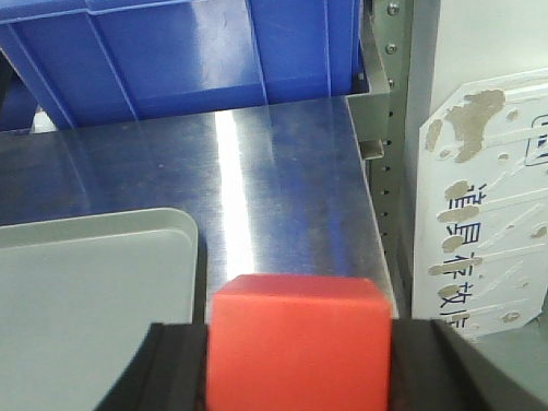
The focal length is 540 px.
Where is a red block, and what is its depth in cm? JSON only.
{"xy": [298, 373], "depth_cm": 9.7}
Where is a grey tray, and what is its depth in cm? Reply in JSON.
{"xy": [57, 329], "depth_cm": 37.4}
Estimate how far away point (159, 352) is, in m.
0.10
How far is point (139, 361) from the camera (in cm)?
9.8
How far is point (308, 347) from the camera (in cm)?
9.7
